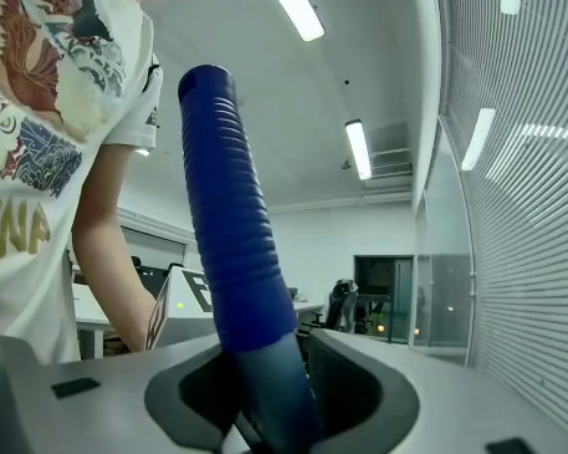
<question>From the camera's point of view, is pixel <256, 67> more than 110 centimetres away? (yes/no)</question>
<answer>Yes.</answer>
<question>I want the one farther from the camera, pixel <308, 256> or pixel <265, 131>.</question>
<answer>Pixel <308, 256>.</answer>
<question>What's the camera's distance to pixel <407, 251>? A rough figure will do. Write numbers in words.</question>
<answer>Three hundred thirty-two centimetres.</answer>
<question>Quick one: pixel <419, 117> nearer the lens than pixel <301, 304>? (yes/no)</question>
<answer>Yes.</answer>
